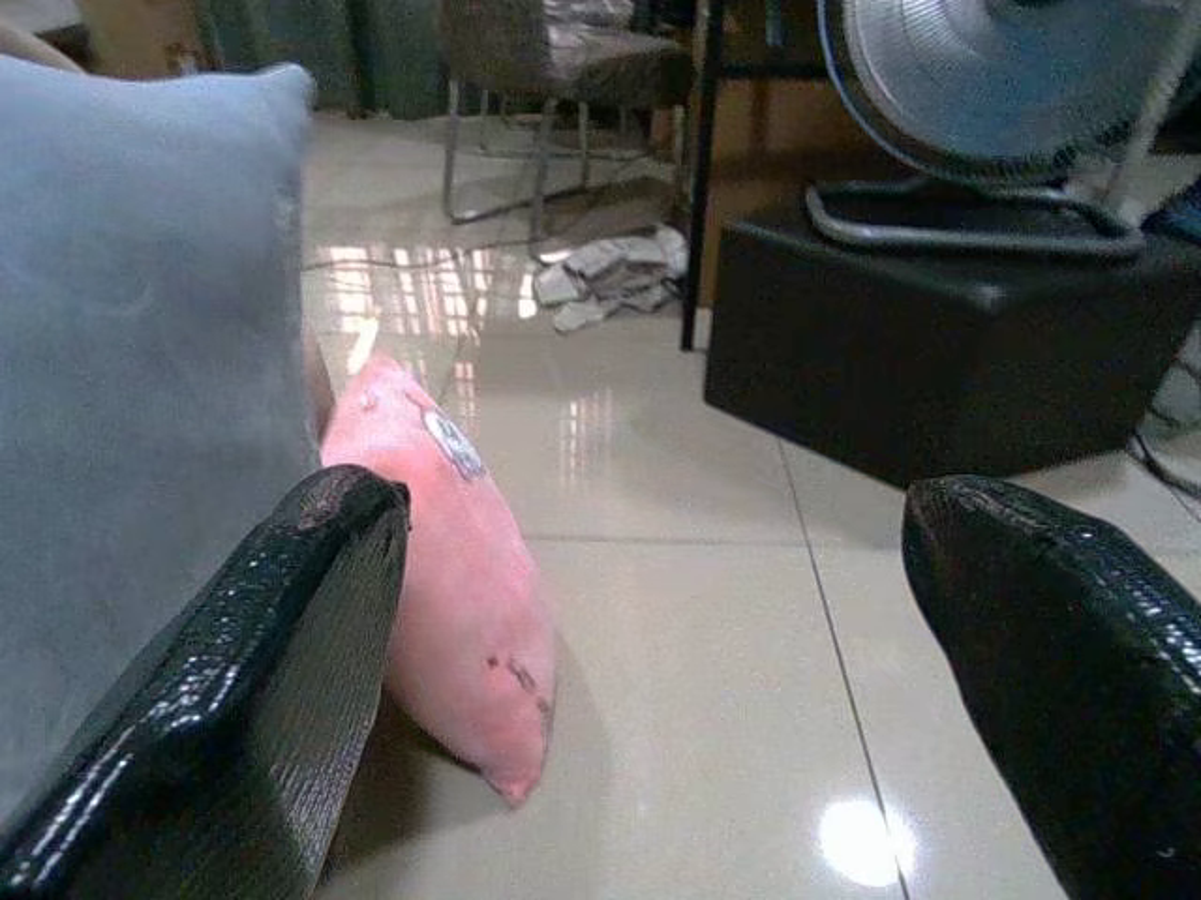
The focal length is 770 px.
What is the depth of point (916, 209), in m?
1.02
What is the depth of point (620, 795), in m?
0.71
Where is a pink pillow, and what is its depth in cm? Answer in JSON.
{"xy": [453, 565], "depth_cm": 59.2}
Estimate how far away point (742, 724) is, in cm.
76.8
